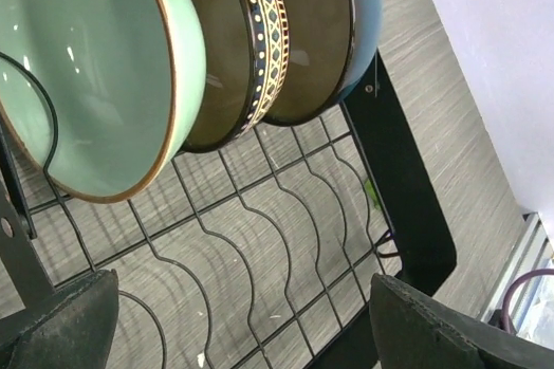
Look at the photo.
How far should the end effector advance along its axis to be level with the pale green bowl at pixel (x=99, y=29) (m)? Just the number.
0.113
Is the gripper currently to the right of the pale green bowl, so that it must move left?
Yes.
